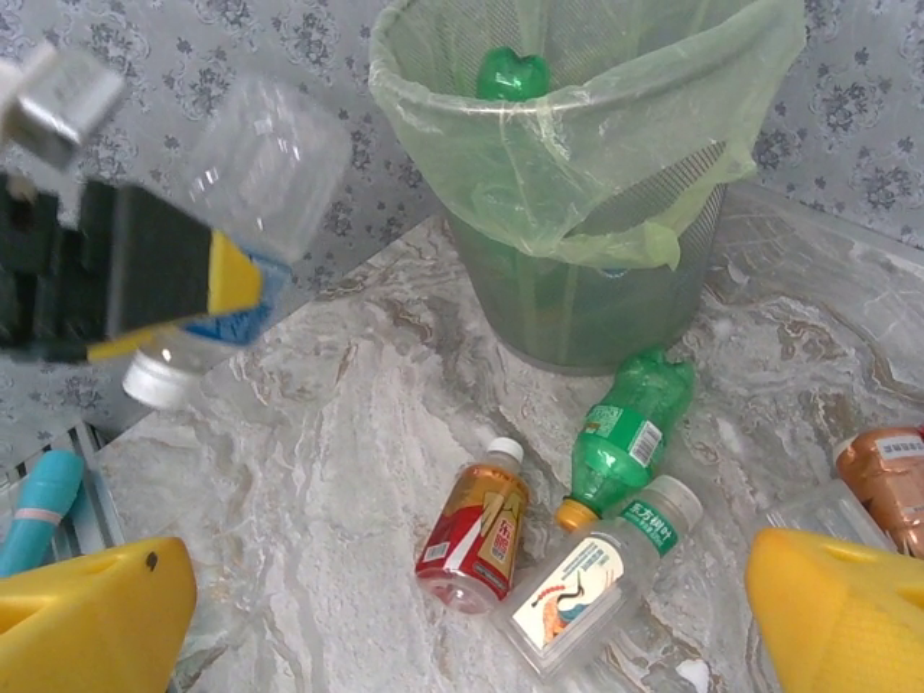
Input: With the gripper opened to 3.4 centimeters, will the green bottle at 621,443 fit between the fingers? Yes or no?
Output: No.
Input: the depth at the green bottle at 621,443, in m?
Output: The camera is 0.405 meters from the green bottle at 621,443.
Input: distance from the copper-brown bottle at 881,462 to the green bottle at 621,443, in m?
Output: I'd say 0.161 meters.
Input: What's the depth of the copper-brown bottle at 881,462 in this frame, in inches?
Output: It's 14.0 inches away.
